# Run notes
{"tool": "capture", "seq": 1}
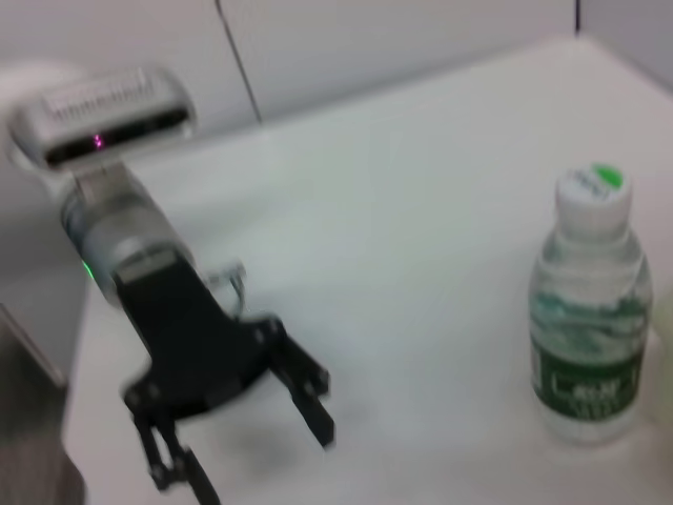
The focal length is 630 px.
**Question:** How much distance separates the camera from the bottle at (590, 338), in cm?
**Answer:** 31.4

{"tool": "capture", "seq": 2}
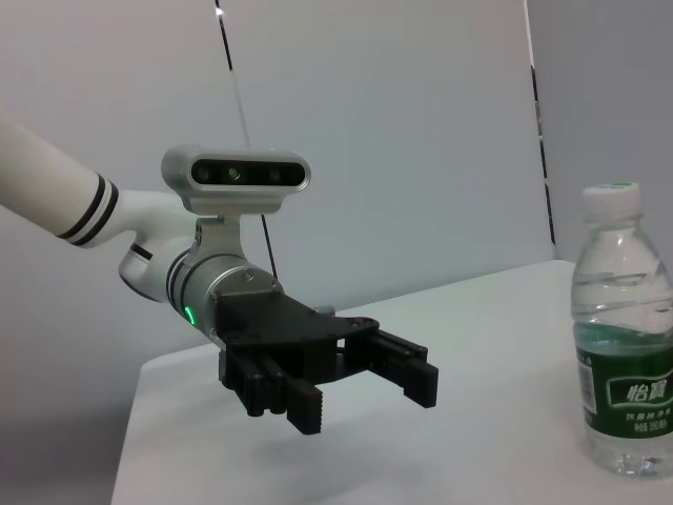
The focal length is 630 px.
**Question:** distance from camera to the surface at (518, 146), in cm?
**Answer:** 88.9

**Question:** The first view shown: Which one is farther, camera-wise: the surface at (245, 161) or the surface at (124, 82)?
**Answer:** surface at (245, 161)

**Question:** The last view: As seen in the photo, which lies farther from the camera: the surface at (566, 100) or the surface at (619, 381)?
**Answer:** surface at (566, 100)

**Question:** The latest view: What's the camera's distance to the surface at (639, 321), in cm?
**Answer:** 37.0

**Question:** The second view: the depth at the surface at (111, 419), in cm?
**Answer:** 84.3

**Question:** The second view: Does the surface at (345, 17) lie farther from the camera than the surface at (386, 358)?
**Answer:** Yes.

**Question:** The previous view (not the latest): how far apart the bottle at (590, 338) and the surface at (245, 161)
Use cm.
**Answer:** 47.3

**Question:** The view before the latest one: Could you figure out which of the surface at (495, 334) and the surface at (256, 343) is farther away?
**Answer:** surface at (495, 334)

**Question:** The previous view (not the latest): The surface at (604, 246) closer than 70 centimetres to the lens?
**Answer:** Yes.

